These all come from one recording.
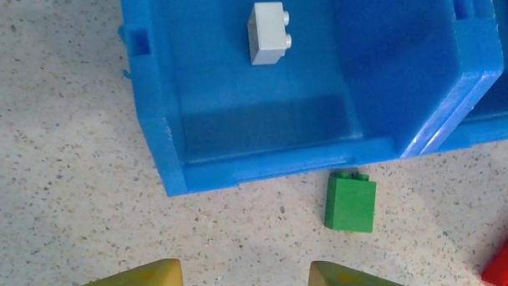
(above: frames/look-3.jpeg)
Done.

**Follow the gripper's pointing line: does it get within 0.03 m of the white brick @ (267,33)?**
nope

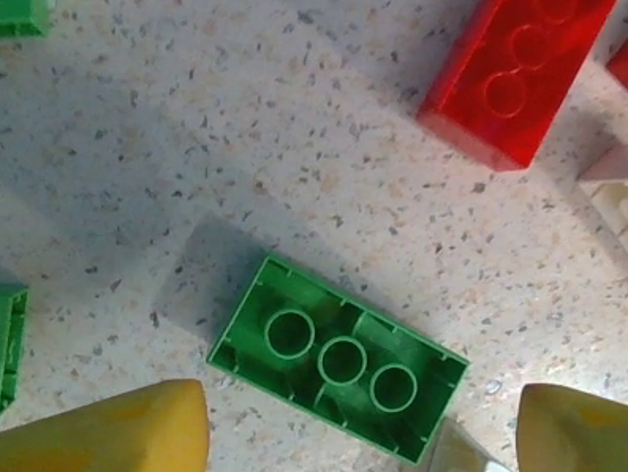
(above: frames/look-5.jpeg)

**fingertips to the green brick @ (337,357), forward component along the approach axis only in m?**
0.062 m

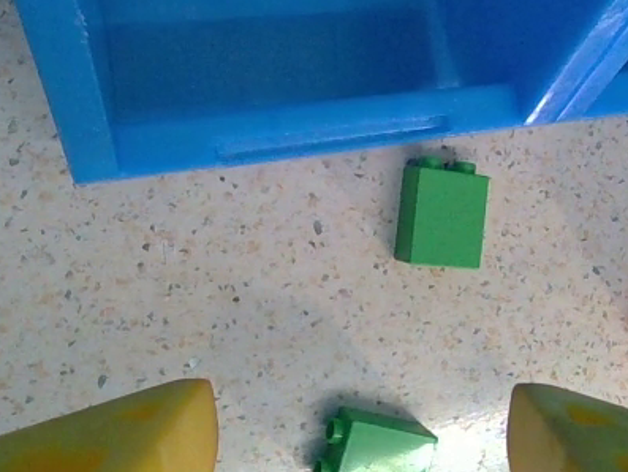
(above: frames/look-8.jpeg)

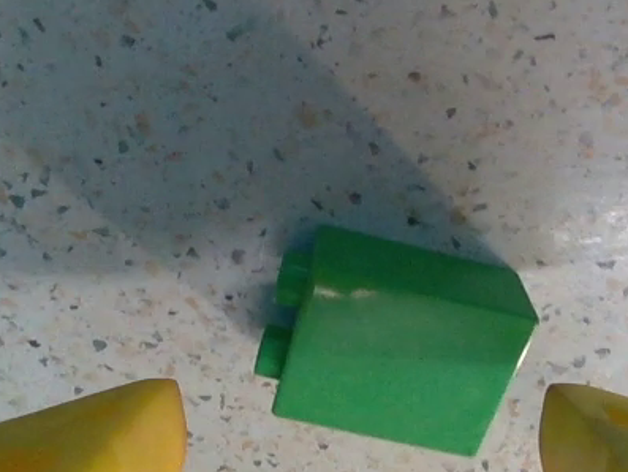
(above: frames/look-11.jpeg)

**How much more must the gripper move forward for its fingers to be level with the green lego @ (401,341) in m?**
0.012 m

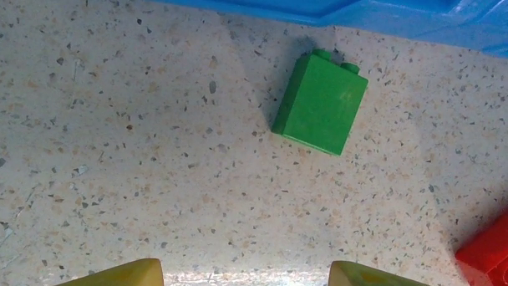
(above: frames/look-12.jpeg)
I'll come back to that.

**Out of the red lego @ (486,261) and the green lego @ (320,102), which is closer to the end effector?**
the green lego

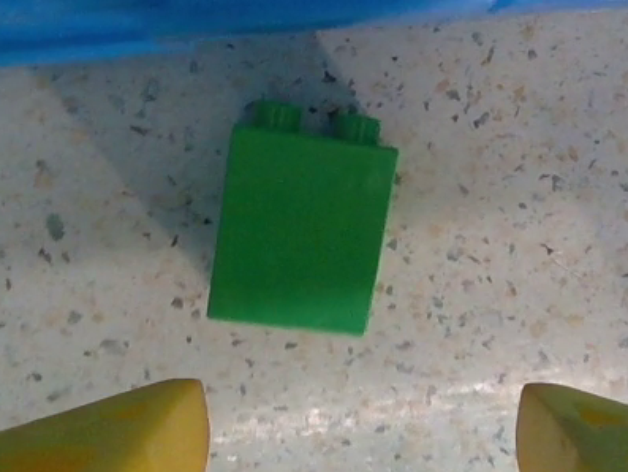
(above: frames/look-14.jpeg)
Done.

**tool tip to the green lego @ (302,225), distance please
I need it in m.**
0.038 m

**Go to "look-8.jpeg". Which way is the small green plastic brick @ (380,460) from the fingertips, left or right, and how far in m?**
0.008 m right

